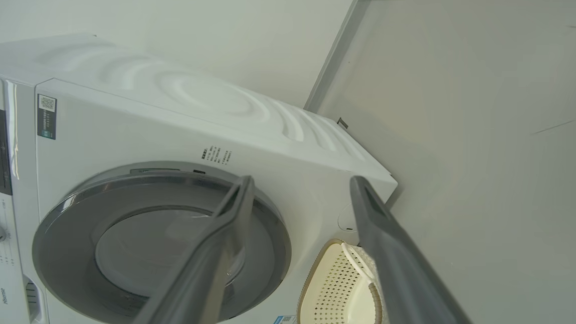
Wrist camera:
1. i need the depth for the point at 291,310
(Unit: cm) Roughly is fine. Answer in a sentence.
In camera coordinates, the point at 291,310 has a depth of 70 centimeters.
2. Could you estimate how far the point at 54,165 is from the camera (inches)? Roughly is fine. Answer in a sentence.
From the viewpoint of this photo, the point at 54,165 is 14 inches away.
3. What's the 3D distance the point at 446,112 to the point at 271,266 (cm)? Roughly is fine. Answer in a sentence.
The Euclidean distance from the point at 446,112 to the point at 271,266 measures 50 centimeters.
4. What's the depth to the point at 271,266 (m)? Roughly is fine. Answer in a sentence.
The distance from the camera to the point at 271,266 is 0.53 meters.
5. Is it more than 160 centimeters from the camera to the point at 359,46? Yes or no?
no
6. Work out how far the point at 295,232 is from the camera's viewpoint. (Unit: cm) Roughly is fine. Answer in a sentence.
The point at 295,232 is at a depth of 55 centimeters.
